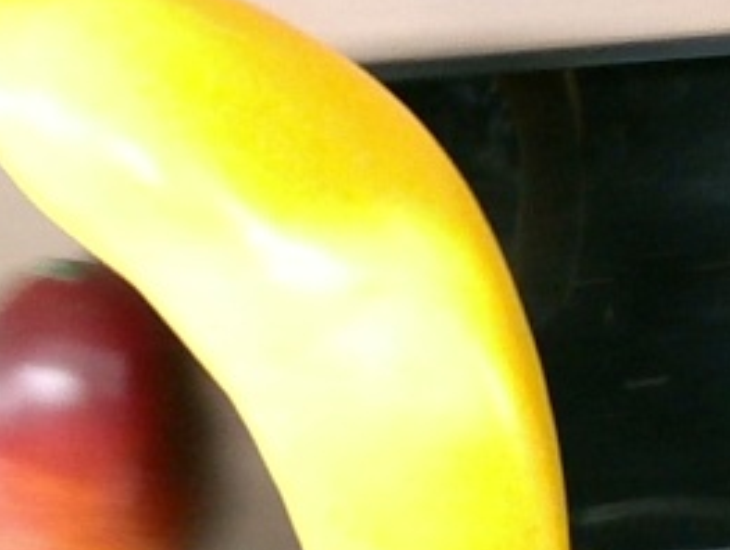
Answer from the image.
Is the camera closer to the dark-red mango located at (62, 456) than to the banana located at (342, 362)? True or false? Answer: false
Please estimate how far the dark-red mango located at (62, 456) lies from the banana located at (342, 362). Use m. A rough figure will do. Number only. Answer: 0.21
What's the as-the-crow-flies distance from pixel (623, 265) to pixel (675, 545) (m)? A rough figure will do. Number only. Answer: 0.10
